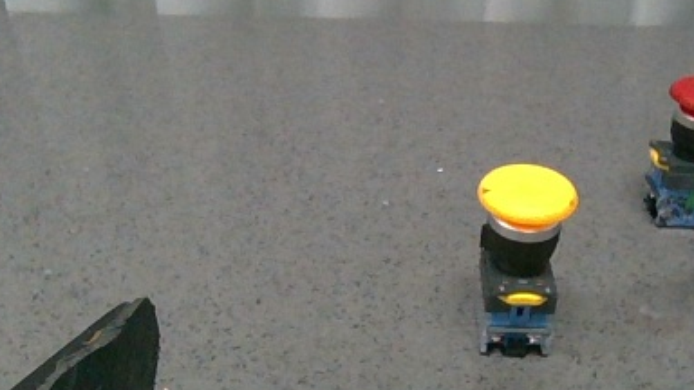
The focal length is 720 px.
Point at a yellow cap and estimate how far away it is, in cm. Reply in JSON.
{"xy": [528, 197], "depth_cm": 28.2}
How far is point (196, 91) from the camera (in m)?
0.55
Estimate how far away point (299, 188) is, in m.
0.43
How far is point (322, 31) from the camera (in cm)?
67.6
